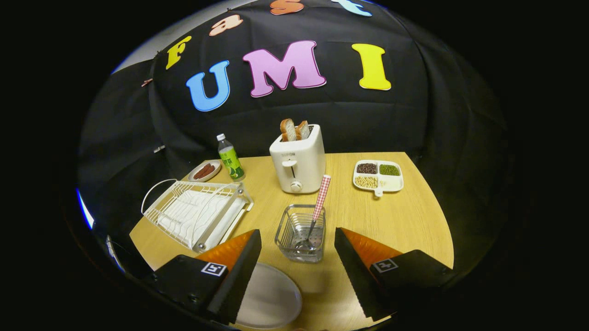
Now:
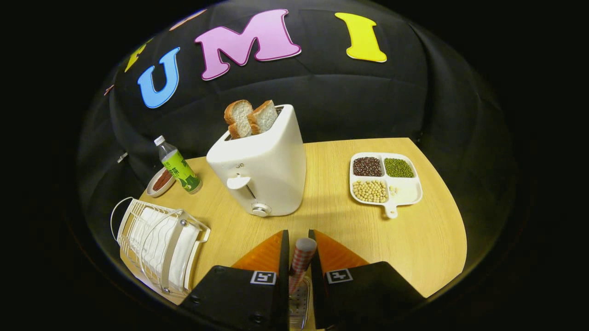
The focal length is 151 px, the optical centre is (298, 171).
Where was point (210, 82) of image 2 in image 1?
[257, 99]
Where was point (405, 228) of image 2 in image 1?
[389, 205]
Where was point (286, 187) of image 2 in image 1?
[314, 172]
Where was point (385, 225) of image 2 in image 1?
[375, 202]
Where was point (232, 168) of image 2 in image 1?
[285, 156]
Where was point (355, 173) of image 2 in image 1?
[357, 171]
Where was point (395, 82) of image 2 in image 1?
[398, 107]
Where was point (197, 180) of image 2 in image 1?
[242, 172]
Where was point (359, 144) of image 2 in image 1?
[364, 155]
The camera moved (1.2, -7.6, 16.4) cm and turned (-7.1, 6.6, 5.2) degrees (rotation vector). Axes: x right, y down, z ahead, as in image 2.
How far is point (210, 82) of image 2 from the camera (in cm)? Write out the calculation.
Same point in image 1: (257, 99)
Lens distortion: too large to triangulate
Estimated depth ~ 37.6 cm
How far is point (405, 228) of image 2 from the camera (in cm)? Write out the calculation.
Same point in image 1: (389, 205)
Lens distortion: too large to triangulate
Estimated depth ~ 19.4 cm
